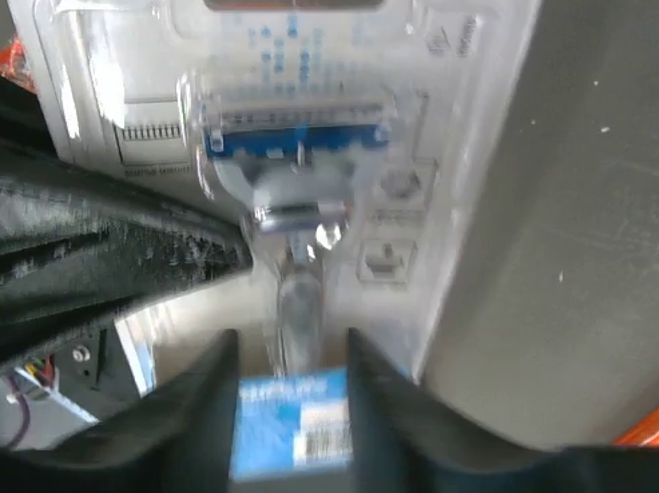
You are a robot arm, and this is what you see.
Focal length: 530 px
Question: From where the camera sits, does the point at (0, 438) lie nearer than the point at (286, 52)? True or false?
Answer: False

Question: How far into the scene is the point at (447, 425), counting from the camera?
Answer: 81 millimeters

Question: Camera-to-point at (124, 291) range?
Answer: 126 millimeters

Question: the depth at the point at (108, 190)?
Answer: 110 millimeters

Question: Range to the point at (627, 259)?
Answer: 250 millimeters

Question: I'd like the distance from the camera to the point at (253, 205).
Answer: 119 millimeters

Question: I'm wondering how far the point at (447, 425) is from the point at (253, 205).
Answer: 64 millimeters

